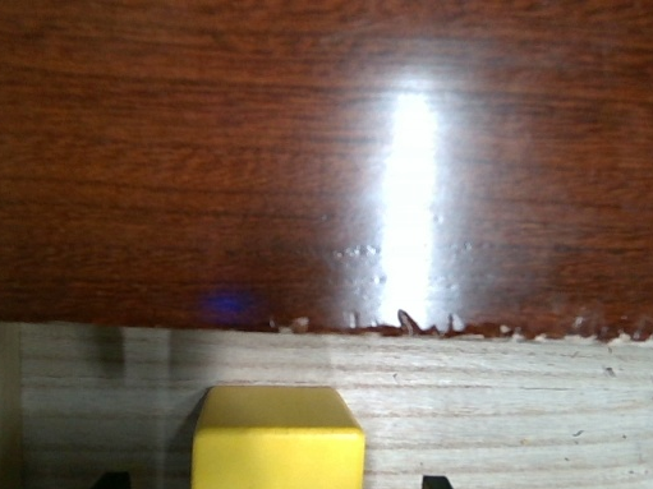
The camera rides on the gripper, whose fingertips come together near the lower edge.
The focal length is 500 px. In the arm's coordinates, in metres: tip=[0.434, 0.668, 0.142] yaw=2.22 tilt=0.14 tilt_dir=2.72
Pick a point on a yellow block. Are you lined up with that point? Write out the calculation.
Yellow block: at (277, 462)
Where the gripper would land: (281, 488)
Gap right in the image ≈ -0.002 m
Gap up in the image ≈ 0.017 m
Image right, in the arm's axes = (cos(yaw), sin(yaw)) = (cos(2.22), sin(2.22)) = (-0.605, 0.797)
Image up, in the arm's axes = (-sin(yaw), cos(yaw)) = (-0.797, -0.605)
Move = gap right × image right + gap up × image up = -0.002 × (-0.605, 0.797) + 0.017 × (-0.797, -0.605) = (-0.012, -0.012) m
Goal = tip + move = (0.434, 0.668) + (-0.012, -0.012) = (0.422, 0.656) m
Length of the move = √((-0.012)² + (-0.012)²) = 0.017 m
Lined up (within 0.02 m)? 0.017 < 0.02, so yes
